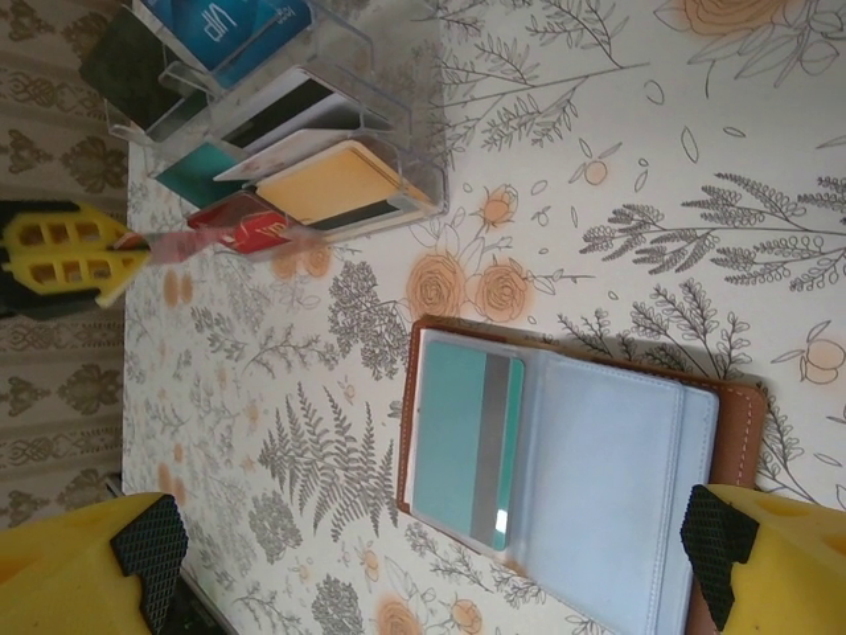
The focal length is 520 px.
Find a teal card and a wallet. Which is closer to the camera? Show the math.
Teal card: pixel (471, 389), depth ≈ 23.5 cm
Wallet: pixel (658, 457), depth ≈ 17.6 cm
Depths: 17.6 < 23.5
Closer: wallet
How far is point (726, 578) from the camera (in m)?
0.083
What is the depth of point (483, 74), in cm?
23.9
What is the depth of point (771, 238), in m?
0.162
